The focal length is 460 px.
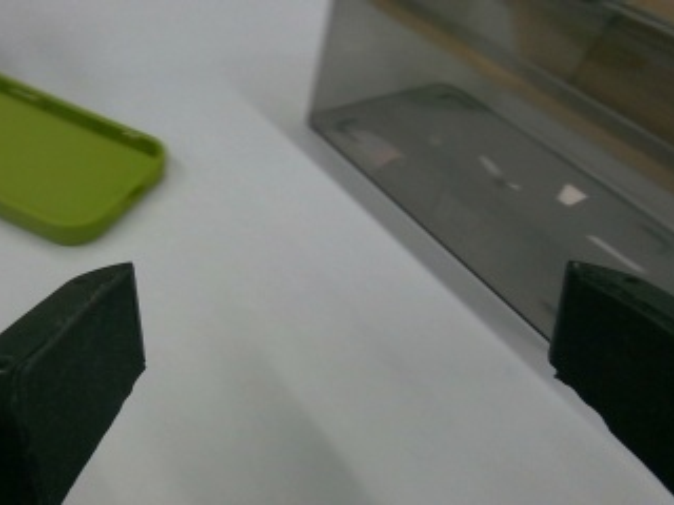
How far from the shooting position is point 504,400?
191 millimetres

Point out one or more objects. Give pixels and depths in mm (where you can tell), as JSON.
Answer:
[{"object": "smoky clear box", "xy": [533, 158]}, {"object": "case", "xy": [3, 158], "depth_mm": 210}]

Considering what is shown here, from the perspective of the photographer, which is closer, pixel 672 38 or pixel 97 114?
pixel 97 114

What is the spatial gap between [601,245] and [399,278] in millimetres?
84

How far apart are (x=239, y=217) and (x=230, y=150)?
5.6 cm

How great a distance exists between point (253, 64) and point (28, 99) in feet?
0.508

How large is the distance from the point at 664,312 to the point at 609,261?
0.395 ft

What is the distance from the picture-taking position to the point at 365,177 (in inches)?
10.62

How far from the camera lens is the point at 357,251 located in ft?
0.751

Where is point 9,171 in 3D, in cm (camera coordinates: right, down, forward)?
(-15.6, -3.9, 20.6)

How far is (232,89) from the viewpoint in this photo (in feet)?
1.001

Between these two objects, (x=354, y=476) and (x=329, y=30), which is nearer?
(x=354, y=476)

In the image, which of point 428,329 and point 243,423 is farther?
point 428,329

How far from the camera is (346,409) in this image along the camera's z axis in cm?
17.1

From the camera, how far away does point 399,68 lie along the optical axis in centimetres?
22.3

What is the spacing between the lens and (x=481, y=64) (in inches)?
7.50

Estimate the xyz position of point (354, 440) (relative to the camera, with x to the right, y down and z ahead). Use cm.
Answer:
(0.6, 6.7, 16.4)

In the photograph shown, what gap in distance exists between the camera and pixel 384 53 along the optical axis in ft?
0.741
